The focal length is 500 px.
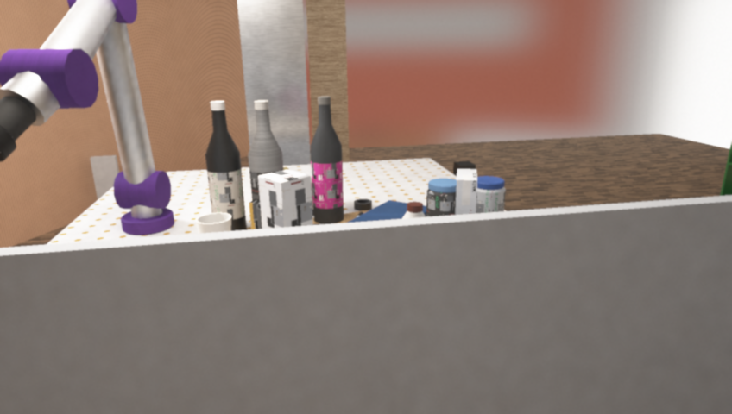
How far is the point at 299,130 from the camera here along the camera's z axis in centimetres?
218.5

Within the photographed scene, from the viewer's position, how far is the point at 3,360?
0.460m

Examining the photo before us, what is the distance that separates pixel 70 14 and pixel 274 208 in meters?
0.497

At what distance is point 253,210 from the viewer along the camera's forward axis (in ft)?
3.603

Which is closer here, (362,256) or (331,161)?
(362,256)

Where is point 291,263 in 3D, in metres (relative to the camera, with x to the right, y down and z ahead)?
(-0.072, 0.054, 0.481)

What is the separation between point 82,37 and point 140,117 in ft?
0.940

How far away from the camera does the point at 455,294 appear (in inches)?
20.61

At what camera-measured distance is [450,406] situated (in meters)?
0.566

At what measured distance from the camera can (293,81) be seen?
211.9 cm

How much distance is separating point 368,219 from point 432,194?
0.191 metres

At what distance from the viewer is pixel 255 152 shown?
1.096 metres

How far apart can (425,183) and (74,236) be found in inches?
38.09

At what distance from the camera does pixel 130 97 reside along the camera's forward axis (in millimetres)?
1081

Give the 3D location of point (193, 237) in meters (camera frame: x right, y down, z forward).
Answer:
(-0.160, 0.029, 0.467)

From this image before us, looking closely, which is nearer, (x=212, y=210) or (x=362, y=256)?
(x=362, y=256)

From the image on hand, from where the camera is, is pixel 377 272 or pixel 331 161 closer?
pixel 377 272
